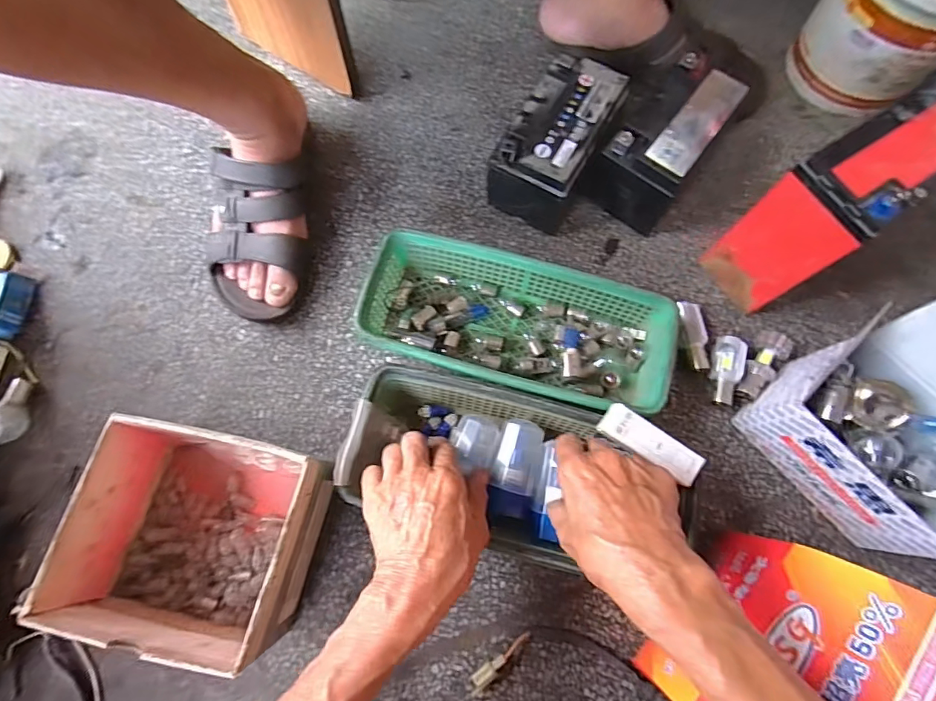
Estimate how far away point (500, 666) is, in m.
0.393
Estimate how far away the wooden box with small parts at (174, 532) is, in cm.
38.0
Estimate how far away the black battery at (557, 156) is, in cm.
50.0
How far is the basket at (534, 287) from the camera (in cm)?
45.5
